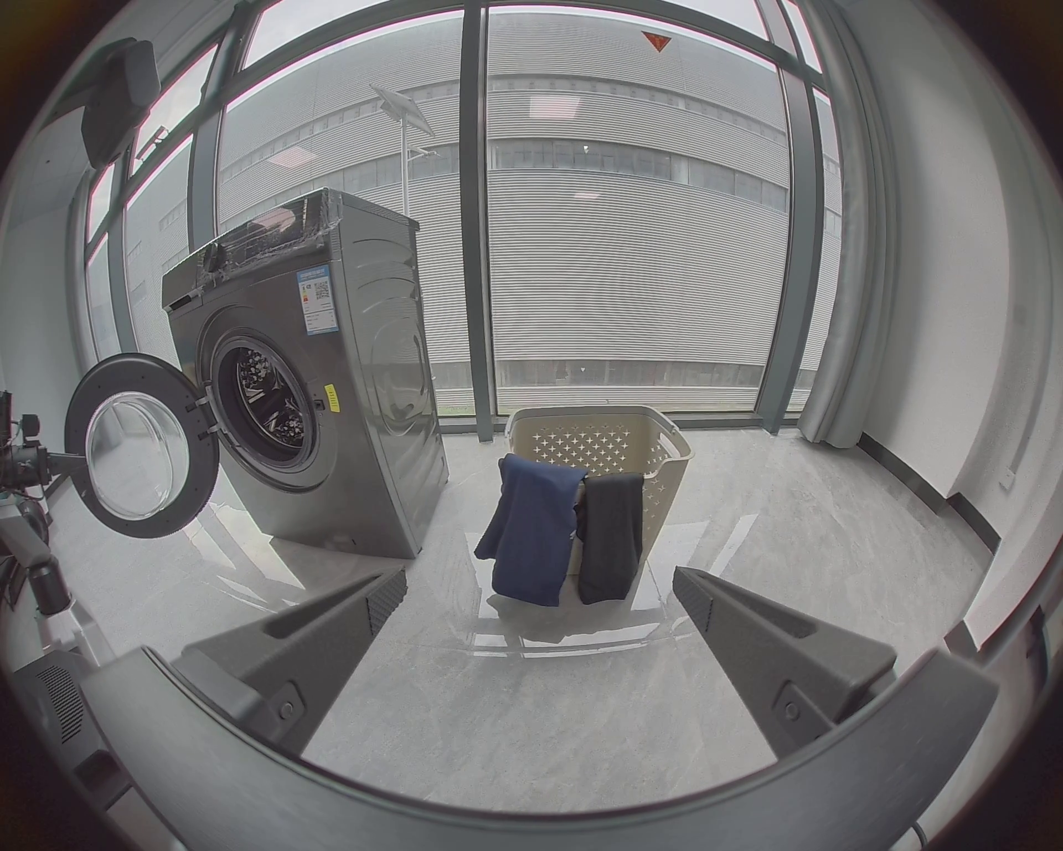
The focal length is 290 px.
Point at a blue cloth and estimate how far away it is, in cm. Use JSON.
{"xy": [526, 539], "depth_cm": 51.6}
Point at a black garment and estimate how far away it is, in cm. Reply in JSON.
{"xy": [610, 509], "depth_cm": 50.9}
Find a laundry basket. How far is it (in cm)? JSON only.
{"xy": [603, 439], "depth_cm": 76.0}
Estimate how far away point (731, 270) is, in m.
1.06
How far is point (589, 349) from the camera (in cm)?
124.2
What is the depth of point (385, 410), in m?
0.56
